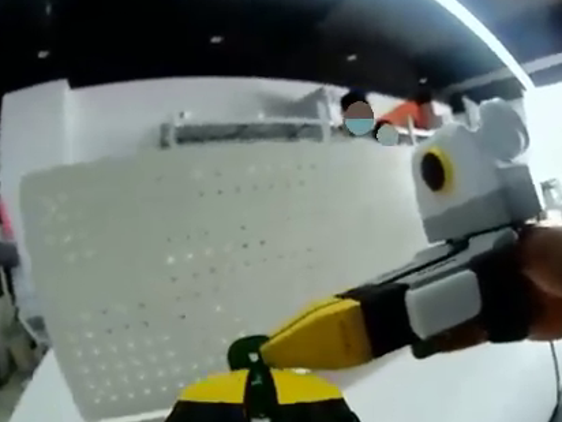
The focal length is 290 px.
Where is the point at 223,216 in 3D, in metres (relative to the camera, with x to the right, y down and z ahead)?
(-0.077, 0.007, 0.380)

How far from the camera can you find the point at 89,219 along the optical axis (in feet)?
0.977

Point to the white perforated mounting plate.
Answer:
[209, 269]

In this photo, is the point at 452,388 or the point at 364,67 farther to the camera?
the point at 364,67

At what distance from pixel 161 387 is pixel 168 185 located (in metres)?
0.280

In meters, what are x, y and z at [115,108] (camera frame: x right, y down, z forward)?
(-1.604, -1.052, 2.408)

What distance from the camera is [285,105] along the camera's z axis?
10.421 ft

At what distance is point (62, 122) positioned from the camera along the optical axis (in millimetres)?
1990

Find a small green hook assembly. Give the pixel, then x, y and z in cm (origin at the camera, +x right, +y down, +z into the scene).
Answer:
(248, 351), at (-1.3, 6.1, 11.5)

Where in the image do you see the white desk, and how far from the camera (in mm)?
(456, 413), 249 mm

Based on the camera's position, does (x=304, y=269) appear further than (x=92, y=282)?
Yes

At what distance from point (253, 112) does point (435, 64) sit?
8.757 feet

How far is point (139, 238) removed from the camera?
32.8 cm

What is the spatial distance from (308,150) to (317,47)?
2.838m

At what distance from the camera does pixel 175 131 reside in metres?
2.137

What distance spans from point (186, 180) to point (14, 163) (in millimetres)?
2686

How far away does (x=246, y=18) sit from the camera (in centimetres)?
215.3

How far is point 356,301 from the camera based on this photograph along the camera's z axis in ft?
0.347

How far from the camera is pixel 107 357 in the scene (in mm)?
294

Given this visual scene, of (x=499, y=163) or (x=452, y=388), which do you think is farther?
(x=452, y=388)
